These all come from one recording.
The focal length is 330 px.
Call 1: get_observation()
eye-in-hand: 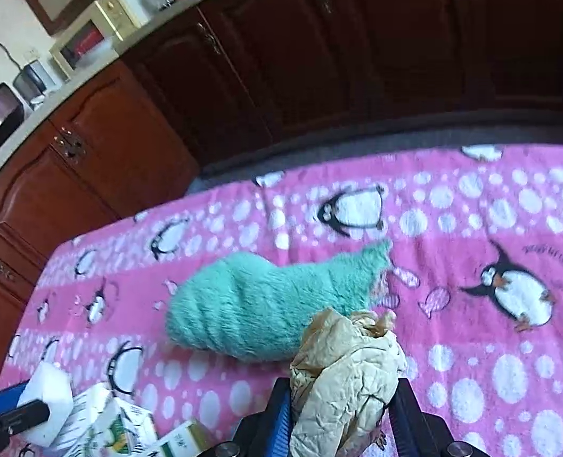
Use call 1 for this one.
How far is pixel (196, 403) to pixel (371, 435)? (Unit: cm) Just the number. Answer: 13.8
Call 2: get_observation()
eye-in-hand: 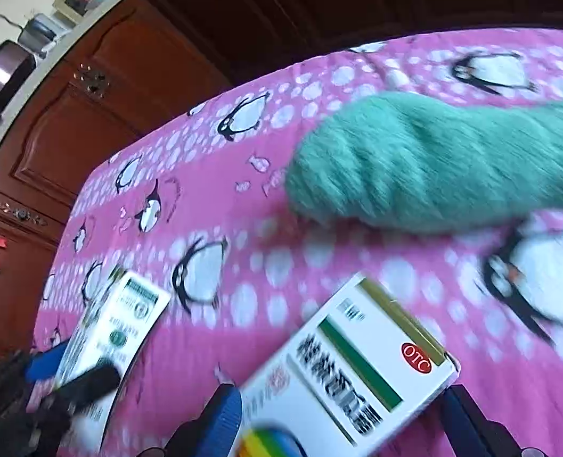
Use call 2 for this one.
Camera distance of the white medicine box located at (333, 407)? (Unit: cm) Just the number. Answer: 9.6
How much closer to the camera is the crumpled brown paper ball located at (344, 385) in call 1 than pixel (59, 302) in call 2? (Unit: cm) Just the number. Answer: 27.4
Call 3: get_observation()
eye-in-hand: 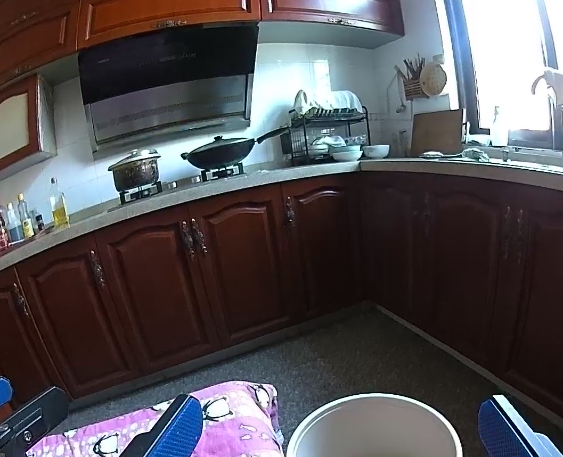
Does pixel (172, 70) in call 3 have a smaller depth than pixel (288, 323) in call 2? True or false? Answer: False
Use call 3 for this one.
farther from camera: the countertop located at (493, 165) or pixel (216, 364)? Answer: pixel (216, 364)
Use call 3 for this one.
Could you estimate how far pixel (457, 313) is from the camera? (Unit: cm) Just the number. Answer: 108.4
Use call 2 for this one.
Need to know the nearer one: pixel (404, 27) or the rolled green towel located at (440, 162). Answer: rolled green towel located at (440, 162)
